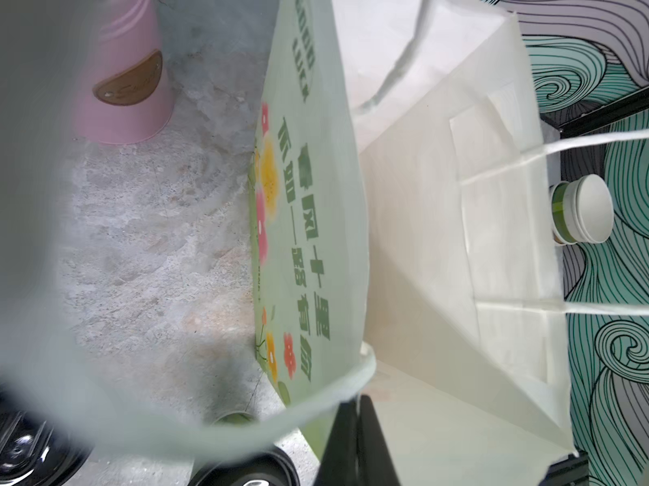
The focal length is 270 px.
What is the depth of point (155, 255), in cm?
28.0
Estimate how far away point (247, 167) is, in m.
0.328
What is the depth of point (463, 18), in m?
0.128
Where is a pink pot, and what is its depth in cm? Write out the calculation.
Pixel: (123, 103)
Opposite edges: (83, 72), (166, 72)
Size in the image = 166 - 83 = 83 px
Actual size ≈ 6.5 cm
Distance from the camera = focal length * actual size / size in the image = 270 * 6.5 / 83 = 21.1 cm
